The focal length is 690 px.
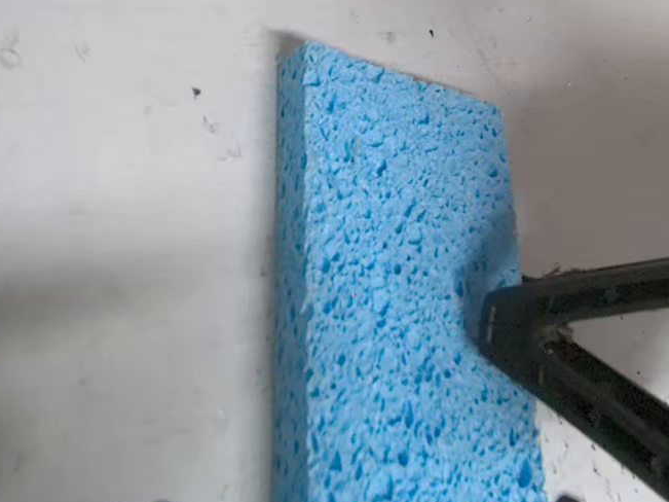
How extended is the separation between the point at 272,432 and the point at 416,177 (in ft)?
0.224

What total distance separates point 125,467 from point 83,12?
0.290ft

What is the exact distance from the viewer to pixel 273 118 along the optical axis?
17.5 centimetres

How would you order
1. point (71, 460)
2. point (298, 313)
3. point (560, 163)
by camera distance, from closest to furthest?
point (71, 460) < point (298, 313) < point (560, 163)

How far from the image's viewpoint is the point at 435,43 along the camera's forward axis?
219 mm

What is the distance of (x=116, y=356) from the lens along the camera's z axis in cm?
14.3

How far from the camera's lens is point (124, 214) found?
0.487 feet

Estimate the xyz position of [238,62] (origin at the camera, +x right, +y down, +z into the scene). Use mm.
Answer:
(-24, -45, 171)

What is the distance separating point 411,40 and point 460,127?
3.5 cm

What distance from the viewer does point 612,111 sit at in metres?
0.278

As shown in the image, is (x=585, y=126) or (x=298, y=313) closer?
(x=298, y=313)

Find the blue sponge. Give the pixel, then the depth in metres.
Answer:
(391,279), 0.171 metres

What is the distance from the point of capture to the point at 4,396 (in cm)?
13.1

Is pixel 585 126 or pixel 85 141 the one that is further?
pixel 585 126

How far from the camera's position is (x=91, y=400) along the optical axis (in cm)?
13.9

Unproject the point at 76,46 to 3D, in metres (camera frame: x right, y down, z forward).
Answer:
(-0.055, -0.042, 0.147)

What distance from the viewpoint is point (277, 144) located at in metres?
0.174
